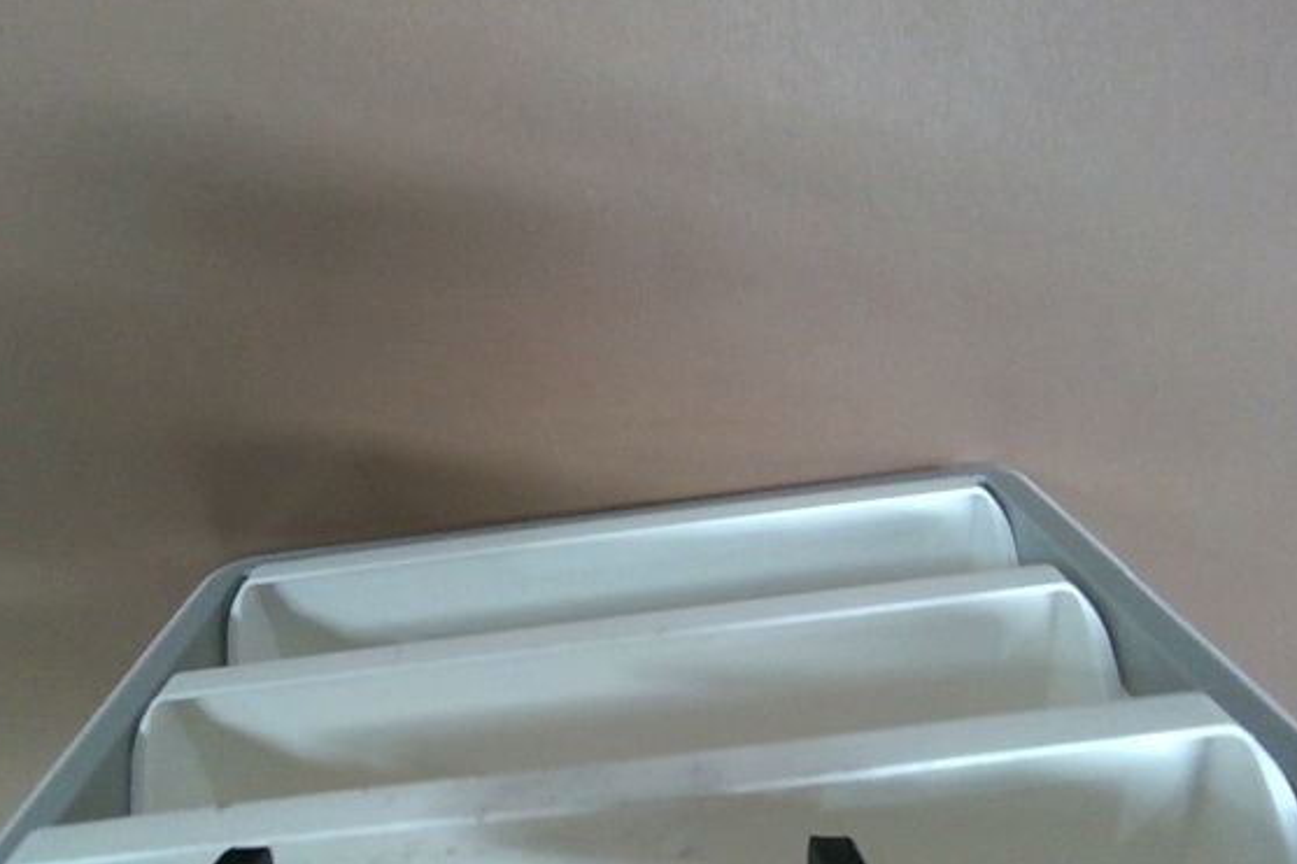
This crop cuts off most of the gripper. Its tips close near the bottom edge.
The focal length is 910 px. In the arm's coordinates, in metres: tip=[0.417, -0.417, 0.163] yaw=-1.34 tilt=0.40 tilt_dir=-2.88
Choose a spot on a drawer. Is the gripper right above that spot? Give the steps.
Drawer: pixel (620, 827)
Spot straight below the gripper: (549, 810)
Error right in the image ≈ 0.014 m
Error up in the image ≈ -0.003 m
Image right, in the arm's axes = (cos(yaw), sin(yaw)) = (cos(-1.34), sin(-1.34)) = (0.229, -0.973)
Image up, in the arm's axes = (-sin(yaw), cos(yaw)) = (0.973, 0.229)
Move = error right · image right + error up · image up = 0.014 · (0.229, -0.973) + (-0.003) · (0.973, 0.229) = (0.000, -0.014) m
New position = tip + move = (0.417, -0.417) + (0.000, -0.014) = (0.417, -0.431) m
Length of the move = √(0.000² + (-0.014)²) = 0.014 m
Lined up (within 0.02 m)? 0.014 < 0.02, so yes
